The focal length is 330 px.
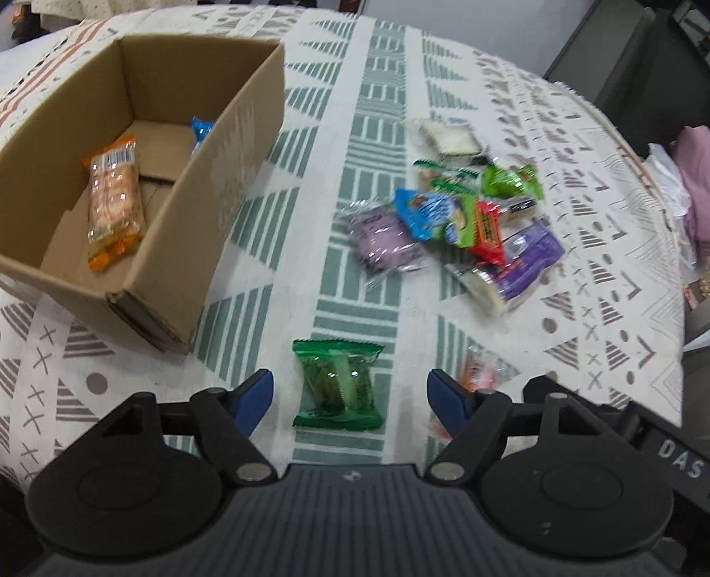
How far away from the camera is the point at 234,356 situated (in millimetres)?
183

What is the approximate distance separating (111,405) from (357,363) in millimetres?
155

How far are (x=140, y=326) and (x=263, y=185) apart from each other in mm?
155

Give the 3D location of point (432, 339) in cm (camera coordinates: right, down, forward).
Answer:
(5.4, 2.9, 21.2)

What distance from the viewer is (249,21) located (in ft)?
1.205

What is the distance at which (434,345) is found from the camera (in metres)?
0.211

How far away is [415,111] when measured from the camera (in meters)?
0.313

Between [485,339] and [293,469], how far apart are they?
19.2 cm

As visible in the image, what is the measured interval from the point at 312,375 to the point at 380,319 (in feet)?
0.202

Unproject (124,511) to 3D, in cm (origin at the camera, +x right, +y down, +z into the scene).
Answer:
(-4.1, 3.9, 4.0)

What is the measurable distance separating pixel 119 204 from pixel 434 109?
32.6cm

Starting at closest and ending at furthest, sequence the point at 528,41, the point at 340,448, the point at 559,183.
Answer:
the point at 340,448 < the point at 559,183 < the point at 528,41

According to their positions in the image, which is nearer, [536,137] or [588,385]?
[588,385]

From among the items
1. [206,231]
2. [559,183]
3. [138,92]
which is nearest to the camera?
[206,231]

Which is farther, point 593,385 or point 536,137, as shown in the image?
point 536,137

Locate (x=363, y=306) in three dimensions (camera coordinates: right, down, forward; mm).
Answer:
(8, 6, 211)

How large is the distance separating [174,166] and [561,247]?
324 mm

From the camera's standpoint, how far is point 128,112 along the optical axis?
0.695ft

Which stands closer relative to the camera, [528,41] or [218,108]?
[218,108]

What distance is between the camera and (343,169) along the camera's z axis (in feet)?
0.839

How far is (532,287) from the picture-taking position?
24.6 centimetres

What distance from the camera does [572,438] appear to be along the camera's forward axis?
0.202 feet

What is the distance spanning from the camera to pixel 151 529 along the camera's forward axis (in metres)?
0.038
